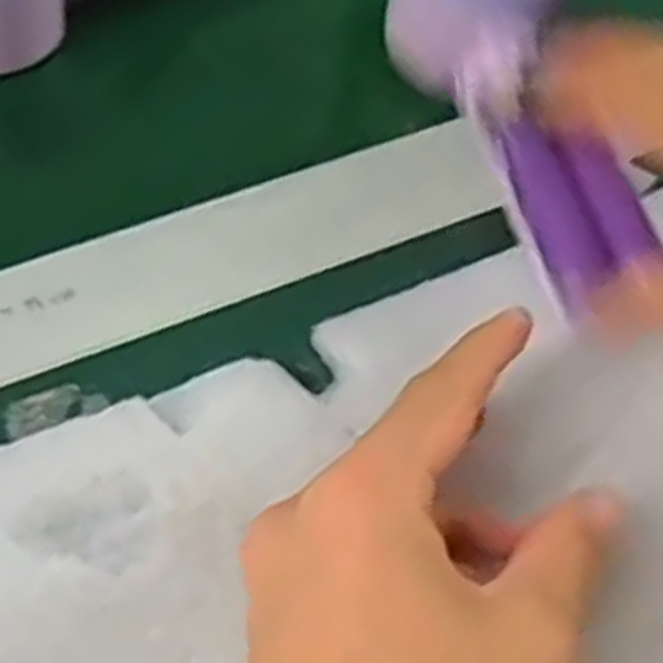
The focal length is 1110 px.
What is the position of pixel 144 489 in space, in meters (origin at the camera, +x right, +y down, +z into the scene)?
(-0.052, 0.044, 0.306)

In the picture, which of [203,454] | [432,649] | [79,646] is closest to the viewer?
[432,649]

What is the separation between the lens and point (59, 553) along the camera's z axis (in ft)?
0.966

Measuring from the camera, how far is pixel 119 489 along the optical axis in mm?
306

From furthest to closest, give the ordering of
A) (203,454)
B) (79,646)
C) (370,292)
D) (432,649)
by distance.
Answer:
(370,292)
(203,454)
(79,646)
(432,649)

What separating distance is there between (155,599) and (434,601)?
3.65 inches

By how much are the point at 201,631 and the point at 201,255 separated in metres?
0.127

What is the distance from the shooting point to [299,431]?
0.321m

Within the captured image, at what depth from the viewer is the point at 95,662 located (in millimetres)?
281

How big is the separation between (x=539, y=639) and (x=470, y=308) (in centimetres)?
12.8

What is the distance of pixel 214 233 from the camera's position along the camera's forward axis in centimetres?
36.7

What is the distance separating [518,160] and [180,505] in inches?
6.08

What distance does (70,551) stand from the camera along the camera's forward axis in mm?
295

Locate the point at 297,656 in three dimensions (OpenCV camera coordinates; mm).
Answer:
(-7, 65, 224)

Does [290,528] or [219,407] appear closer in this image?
[290,528]

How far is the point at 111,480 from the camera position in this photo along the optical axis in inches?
12.08

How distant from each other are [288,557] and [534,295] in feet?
0.445

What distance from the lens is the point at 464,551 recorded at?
0.297m

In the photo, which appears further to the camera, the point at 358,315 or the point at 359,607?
the point at 358,315

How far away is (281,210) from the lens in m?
0.374

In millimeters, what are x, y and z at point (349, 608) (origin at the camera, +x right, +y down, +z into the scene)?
(3, 55, 225)

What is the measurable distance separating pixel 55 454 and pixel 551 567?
0.459 feet

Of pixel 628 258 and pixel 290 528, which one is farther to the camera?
pixel 628 258
